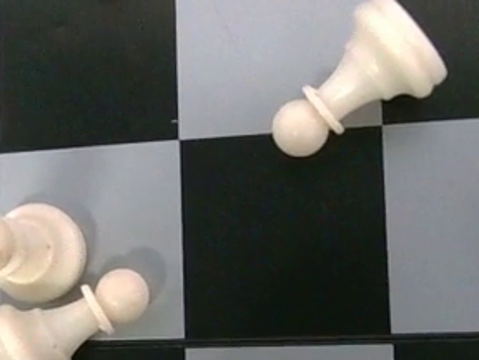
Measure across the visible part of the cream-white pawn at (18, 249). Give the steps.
Actual span ≈ 1.5 cm
Edges: (18, 207), (18, 299)
Span in pixels = 299 - 207 = 92 px
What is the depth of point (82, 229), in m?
0.107
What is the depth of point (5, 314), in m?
0.094
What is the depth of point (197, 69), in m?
0.105
